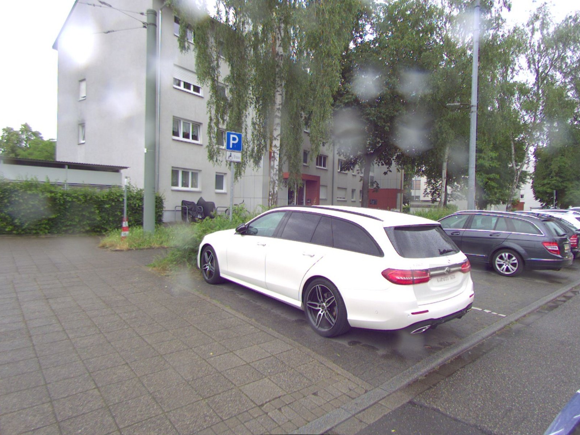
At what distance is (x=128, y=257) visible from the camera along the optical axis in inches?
326

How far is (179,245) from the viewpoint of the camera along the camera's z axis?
739 centimetres

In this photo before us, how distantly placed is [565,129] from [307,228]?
31491 mm

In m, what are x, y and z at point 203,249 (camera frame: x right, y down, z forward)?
(-1.61, 0.58, 6.74)

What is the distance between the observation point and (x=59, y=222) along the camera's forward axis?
1192cm

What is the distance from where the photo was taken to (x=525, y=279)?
25.0 feet

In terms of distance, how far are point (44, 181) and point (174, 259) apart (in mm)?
8074

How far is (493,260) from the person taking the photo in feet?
27.8

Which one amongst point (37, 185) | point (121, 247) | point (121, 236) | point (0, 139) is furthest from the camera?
point (0, 139)

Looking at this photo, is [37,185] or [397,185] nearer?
[37,185]

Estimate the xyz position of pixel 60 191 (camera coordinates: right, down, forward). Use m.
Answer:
(-7.36, -0.81, 11.76)

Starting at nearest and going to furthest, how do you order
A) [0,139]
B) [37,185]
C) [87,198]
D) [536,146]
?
[37,185], [87,198], [536,146], [0,139]

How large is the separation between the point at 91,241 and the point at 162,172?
876 cm

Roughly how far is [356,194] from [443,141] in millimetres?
18311

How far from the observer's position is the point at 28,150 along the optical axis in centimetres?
5530

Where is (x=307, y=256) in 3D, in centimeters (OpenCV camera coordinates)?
(23, 47, 450)

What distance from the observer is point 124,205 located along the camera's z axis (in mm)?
13038

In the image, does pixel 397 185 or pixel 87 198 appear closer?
pixel 87 198

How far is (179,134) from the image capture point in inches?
783

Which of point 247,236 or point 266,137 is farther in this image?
point 266,137

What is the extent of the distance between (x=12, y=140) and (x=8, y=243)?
231 ft

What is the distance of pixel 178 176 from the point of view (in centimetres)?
1999

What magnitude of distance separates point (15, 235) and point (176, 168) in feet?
31.0
